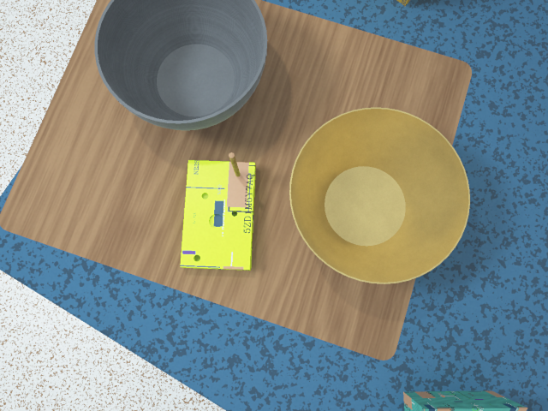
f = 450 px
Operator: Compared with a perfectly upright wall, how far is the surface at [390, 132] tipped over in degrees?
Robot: 29
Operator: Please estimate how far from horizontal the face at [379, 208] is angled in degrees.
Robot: 0
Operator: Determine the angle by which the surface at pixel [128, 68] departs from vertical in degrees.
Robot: 29
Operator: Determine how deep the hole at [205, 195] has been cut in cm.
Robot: 0.4
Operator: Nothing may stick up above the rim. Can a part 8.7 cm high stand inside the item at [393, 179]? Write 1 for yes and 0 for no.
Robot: 0
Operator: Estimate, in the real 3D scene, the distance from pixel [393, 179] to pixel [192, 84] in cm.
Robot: 23.0
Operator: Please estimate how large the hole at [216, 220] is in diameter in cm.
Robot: 1.4
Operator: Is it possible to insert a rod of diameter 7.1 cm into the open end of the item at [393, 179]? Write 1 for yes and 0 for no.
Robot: 1
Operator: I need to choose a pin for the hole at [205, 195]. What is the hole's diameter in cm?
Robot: 0.7
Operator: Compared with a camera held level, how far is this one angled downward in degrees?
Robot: 80
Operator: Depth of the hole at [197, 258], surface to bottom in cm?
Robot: 0.8
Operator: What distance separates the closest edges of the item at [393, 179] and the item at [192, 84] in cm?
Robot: 6.6
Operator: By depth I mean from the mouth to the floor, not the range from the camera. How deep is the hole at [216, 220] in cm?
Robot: 0.3
